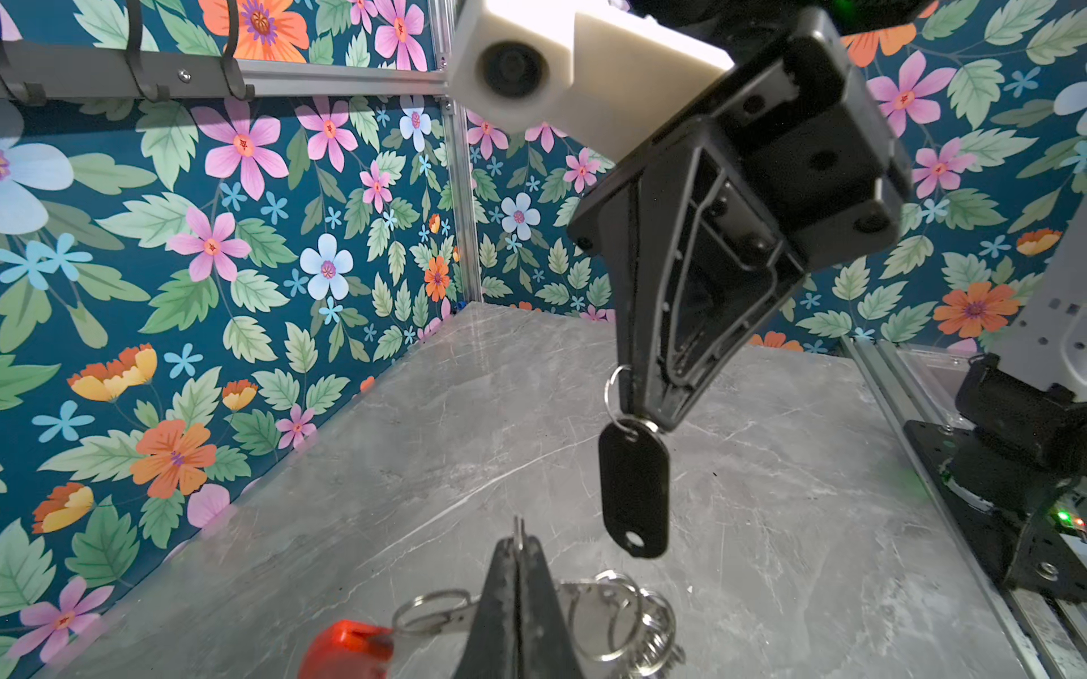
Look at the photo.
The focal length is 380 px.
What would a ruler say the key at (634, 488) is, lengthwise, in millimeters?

45 millimeters

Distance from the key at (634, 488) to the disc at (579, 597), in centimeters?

5.1 centimeters

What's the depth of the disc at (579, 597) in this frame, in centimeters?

7.2 centimeters

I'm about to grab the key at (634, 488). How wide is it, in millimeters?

22 millimeters

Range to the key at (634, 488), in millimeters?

117 millimeters

